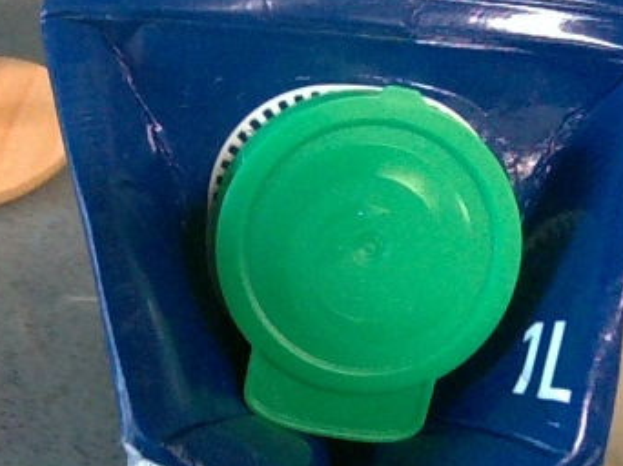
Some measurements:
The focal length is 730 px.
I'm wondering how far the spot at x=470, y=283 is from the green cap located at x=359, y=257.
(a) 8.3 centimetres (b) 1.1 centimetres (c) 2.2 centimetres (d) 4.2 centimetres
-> (b)
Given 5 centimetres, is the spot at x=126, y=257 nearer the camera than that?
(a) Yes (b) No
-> (b)
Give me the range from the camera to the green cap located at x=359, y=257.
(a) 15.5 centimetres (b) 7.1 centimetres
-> (b)
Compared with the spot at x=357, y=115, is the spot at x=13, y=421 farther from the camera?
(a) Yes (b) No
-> (a)
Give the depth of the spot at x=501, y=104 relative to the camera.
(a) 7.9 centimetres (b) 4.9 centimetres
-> (a)
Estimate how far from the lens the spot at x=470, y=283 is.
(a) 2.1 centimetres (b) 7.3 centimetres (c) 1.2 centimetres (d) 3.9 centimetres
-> (b)
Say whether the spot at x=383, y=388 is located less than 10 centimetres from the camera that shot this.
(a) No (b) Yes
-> (b)
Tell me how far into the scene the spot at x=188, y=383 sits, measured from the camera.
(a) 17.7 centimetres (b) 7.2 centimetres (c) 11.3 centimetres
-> (b)
